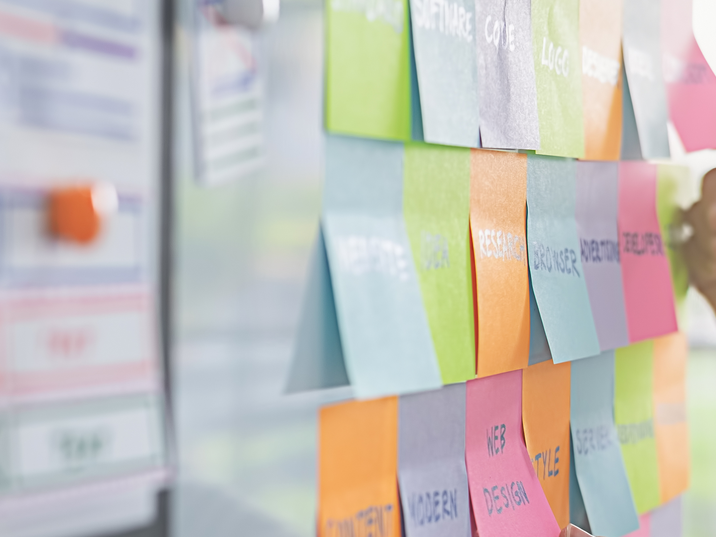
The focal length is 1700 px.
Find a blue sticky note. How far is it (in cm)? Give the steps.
Pixel: (374, 272)
Opposite edges: (348, 136), (393, 391)
Span in pixels = √((393 - 348)² + (391 - 136)²) = 259 px
Physical span ≈ 7.3 cm
Distance = focal length × physical span / span in pixels = 1700 × 7.3 / 259 = 47.9 cm
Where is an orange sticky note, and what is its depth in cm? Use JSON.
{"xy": [358, 530], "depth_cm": 48.3}
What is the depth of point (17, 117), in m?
0.35
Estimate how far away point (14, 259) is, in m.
0.36
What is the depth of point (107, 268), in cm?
38.0
